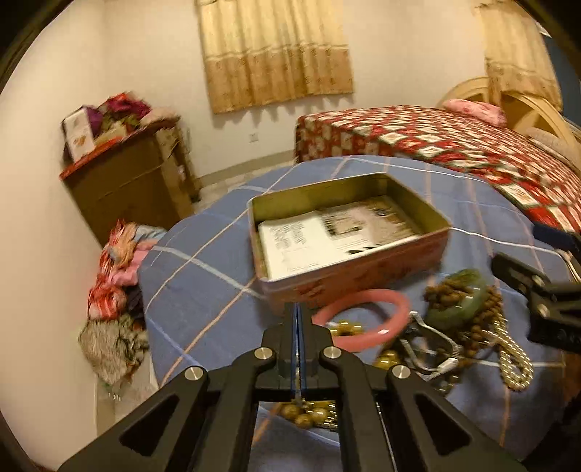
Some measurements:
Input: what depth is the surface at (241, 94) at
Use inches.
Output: Approx. 66.6 inches
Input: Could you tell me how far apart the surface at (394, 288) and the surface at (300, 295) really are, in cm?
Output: Approx. 9.3 centimeters
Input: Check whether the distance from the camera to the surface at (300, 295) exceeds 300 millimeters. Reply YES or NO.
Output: NO
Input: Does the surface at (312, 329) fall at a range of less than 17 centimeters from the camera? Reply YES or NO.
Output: YES
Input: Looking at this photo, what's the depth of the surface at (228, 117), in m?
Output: Approx. 1.839 meters
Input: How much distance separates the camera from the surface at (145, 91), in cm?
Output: Approx. 132.6 centimeters
